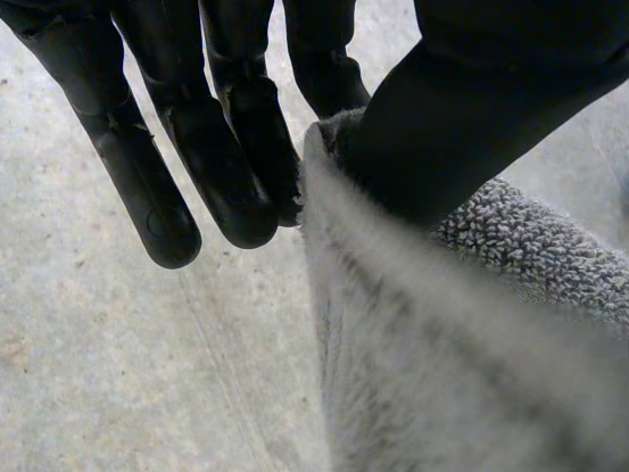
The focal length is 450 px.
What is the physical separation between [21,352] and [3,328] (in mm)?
39

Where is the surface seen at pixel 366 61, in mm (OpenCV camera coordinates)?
(114, -380, 991)

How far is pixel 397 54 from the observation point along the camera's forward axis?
3.384 feet

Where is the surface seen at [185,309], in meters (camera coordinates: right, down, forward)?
(-0.199, 0.115, 0.682)

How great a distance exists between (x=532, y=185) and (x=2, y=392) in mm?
1150

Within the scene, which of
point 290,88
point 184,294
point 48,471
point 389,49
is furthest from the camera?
point 389,49

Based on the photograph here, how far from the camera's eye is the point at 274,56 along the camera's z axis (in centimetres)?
87.2

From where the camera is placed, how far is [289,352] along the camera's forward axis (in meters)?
0.732

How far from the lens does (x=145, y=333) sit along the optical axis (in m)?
0.648

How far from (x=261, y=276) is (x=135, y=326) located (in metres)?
0.212

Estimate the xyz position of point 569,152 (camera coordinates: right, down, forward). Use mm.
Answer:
(669, -218, 1194)

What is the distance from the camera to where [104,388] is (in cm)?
60.7

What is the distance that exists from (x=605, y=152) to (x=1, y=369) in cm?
145.3

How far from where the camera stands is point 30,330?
1.931 ft

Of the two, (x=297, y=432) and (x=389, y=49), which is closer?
(x=297, y=432)

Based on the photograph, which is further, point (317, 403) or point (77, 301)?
point (317, 403)

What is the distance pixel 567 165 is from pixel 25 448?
1.292 meters

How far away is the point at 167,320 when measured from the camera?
0.667m

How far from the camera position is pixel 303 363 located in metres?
0.737

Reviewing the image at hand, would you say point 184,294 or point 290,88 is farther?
point 290,88

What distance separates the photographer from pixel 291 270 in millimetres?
773

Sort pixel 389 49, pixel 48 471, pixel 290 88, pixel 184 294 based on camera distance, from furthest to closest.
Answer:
pixel 389 49
pixel 290 88
pixel 184 294
pixel 48 471

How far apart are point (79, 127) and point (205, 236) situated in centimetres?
25.5
